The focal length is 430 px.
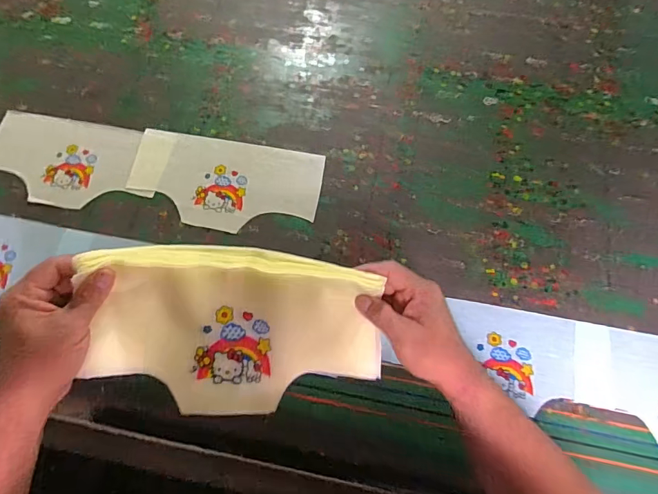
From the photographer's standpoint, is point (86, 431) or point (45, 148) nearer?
point (86, 431)

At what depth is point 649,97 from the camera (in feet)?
2.471

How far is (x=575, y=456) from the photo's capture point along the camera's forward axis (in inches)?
22.30

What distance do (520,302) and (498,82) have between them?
378mm

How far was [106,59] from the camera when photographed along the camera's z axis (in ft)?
2.478

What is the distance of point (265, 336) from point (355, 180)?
0.319 meters

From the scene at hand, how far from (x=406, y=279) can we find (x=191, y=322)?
0.734ft

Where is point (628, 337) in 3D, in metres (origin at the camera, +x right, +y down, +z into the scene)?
(0.397, 0.121, 0.606)

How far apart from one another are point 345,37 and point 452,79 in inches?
8.05

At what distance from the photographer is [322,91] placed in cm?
73.9

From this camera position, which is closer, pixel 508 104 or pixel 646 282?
pixel 646 282

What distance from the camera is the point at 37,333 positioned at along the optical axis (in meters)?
0.356

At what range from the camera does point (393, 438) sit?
1.805 feet

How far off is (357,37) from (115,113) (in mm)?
446

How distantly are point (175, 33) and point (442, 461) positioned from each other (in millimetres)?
809

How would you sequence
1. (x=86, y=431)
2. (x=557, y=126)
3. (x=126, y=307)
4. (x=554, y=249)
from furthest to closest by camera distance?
(x=557, y=126) > (x=554, y=249) > (x=86, y=431) > (x=126, y=307)

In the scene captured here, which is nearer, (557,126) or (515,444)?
(515,444)

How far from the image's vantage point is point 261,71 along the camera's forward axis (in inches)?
29.69

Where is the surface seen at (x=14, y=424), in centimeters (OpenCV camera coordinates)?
(-26.6, 14.9, 34.8)

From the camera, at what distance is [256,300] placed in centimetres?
45.0

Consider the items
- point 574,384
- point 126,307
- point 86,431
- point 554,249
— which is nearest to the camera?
point 126,307

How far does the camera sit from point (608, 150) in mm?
709

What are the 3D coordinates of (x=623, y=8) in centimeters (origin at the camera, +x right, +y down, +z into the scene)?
(53.0, -43.2, 82.1)
